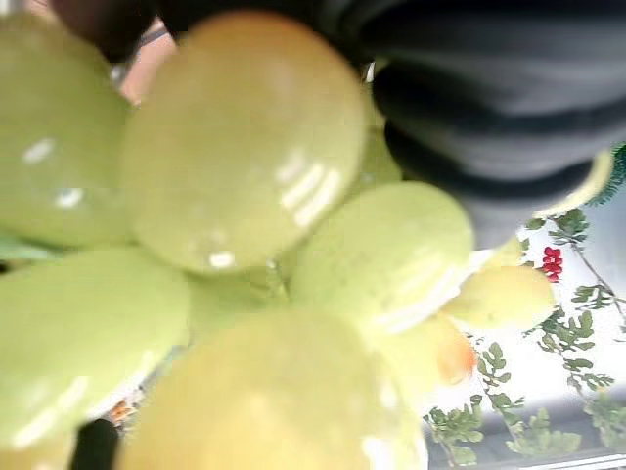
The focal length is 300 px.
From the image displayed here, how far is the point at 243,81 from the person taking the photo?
0.044m

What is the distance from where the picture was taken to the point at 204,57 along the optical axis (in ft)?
0.146

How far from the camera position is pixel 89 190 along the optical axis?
50 mm

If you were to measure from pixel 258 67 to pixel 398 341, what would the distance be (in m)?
0.067

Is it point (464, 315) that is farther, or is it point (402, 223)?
point (464, 315)

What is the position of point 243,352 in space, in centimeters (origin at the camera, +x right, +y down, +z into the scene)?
(-1.3, 1.7, 5.2)

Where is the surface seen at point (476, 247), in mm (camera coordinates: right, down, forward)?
(32, -1, 63)

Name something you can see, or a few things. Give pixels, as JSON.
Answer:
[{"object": "grapes", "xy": [245, 147]}]

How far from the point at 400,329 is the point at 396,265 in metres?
0.013

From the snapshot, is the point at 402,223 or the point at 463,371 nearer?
the point at 402,223

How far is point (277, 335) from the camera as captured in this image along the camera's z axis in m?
0.054

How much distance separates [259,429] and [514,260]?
0.268ft

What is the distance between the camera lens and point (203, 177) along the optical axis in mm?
46

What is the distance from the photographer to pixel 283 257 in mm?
64

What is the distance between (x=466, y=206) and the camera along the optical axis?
5.7cm

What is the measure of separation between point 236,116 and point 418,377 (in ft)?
0.235

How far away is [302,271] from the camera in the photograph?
6.2 centimetres
